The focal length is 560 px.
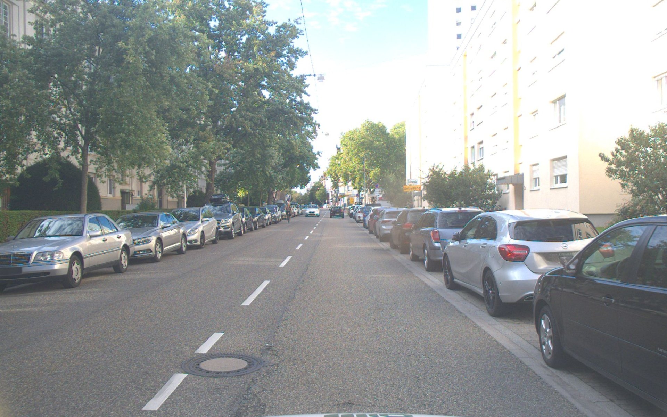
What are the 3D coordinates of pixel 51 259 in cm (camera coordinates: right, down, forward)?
(-533, 95, 1043)

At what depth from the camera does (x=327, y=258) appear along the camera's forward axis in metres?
17.2

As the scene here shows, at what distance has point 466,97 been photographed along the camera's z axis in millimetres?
53012

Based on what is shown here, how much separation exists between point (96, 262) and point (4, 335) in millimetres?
5763

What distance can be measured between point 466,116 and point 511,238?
4710cm

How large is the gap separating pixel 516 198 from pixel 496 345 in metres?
30.1

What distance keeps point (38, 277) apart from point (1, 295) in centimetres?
97

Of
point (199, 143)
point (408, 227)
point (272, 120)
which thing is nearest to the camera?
point (408, 227)

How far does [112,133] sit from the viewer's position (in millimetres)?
22998

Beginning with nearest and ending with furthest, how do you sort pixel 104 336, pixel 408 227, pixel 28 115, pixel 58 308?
pixel 104 336 < pixel 58 308 < pixel 408 227 < pixel 28 115

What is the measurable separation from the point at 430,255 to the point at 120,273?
7.42 metres

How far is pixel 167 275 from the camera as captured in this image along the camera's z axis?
12.2 meters

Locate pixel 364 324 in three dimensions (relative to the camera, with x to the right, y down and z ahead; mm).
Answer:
(334, 1492, 7387)

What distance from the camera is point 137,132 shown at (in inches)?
872

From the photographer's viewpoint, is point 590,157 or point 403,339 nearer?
point 403,339

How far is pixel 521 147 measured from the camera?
1369 inches

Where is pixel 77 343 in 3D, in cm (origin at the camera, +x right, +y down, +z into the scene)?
(-283, 143, 608)

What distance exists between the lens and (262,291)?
33.1 feet

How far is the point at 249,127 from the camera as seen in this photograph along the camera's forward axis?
4474 centimetres

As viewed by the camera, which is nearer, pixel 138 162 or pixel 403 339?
pixel 403 339

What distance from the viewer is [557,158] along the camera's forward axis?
90.0 feet

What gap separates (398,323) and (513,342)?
5.26 feet

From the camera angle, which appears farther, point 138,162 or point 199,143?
point 199,143
